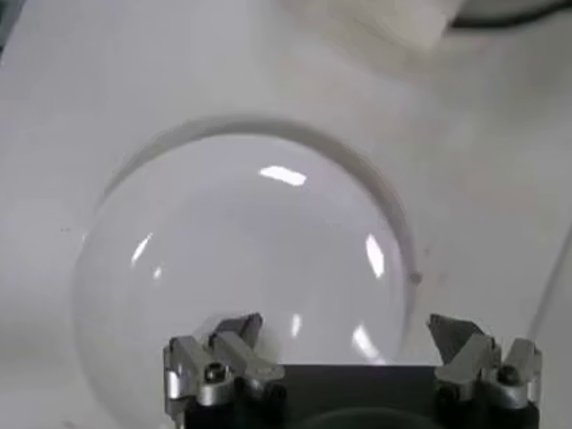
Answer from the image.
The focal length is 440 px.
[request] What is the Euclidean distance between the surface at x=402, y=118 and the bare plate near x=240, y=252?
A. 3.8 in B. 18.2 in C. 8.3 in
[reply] C.
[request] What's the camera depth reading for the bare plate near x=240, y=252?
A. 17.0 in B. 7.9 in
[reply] A.
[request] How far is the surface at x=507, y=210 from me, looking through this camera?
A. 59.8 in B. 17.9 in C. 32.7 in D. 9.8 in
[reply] B.
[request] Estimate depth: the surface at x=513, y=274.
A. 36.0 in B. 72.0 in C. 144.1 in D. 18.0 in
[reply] D.
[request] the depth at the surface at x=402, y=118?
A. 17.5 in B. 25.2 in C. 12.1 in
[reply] A.
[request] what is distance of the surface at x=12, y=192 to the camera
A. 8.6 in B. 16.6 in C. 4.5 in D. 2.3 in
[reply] B.
